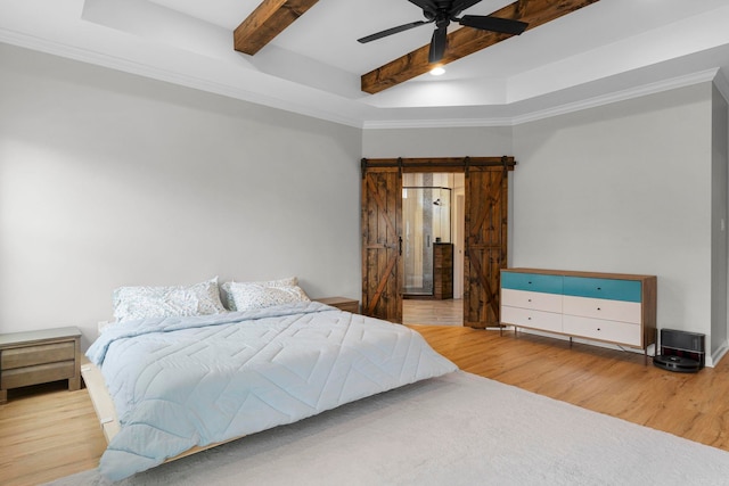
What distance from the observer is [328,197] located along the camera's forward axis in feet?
17.4

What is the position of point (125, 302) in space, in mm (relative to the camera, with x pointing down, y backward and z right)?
(486, -3477, -1957)

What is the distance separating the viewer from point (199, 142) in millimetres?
4242

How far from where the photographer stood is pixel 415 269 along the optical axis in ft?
27.2

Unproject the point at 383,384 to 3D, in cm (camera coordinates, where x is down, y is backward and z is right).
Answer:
(94, -282, 13)

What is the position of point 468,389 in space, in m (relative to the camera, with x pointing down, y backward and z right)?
(1.11, -3.21, 0.79)

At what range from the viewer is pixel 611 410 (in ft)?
9.45

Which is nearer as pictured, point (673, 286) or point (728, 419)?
point (728, 419)

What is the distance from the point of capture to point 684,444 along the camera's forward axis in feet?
7.77

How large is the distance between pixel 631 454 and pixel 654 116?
3.51 meters

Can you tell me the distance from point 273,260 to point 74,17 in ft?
8.92

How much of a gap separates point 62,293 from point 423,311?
4.86 meters

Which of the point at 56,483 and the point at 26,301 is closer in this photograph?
the point at 56,483

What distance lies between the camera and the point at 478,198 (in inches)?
220

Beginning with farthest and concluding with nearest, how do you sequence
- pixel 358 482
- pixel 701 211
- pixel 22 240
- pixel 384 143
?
pixel 384 143 → pixel 701 211 → pixel 22 240 → pixel 358 482

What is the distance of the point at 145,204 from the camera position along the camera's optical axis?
3898mm

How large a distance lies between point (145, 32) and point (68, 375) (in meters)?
2.70

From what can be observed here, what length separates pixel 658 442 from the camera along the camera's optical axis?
239cm

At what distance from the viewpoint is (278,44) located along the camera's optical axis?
4.07 m

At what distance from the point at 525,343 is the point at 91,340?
171 inches

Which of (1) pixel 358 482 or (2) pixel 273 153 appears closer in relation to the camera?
(1) pixel 358 482

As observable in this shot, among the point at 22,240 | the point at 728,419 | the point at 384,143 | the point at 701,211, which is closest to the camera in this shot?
the point at 728,419

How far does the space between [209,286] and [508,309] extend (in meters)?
3.44
